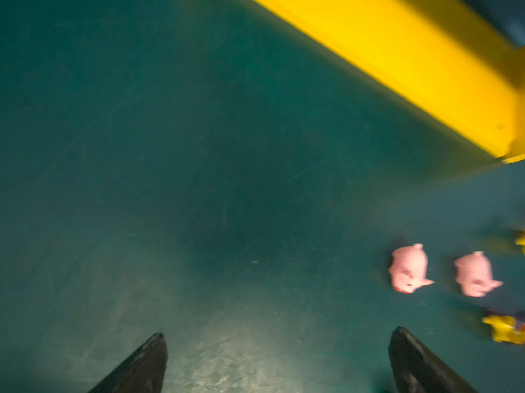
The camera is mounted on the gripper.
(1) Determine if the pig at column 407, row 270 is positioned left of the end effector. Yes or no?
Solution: no
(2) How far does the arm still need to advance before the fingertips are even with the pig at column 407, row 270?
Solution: 0.117 m or so.
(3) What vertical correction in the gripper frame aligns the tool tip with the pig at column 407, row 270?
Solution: Shift 0.070 m down.
